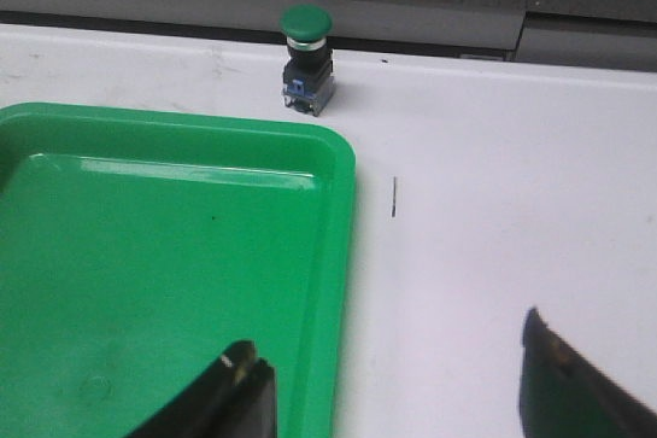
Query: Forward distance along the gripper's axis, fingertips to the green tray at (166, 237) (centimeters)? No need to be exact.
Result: Roughly 26cm.
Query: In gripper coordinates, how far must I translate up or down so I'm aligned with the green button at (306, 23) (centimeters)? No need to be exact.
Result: You'd move 5cm up.
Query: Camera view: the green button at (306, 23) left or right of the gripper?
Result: The answer is left.
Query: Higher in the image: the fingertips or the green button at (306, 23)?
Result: The green button at (306, 23) is higher in the image.
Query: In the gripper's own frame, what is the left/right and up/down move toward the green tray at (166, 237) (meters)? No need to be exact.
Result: It's 0.15m left and 0.08m down.
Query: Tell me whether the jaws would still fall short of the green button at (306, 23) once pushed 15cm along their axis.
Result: yes
